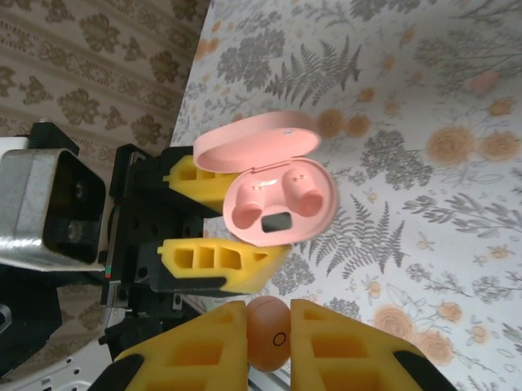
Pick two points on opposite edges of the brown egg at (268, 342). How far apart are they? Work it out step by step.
True span ≈ 2.2 cm
Endpoints: (268, 296), (268, 371)
Span in pixels = 371 − 296 = 75 px
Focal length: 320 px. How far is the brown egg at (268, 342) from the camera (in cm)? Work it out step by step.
Depth = focal length × true span / span in pixels = 320 × 2.2 / 75 = 9.4 cm
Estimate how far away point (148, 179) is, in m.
0.18
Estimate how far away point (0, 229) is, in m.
0.11
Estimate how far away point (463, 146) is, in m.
0.31
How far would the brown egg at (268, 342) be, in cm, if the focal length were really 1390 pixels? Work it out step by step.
Depth = focal length × true span / span in pixels = 1390 × 2.2 / 75 = 40.8 cm
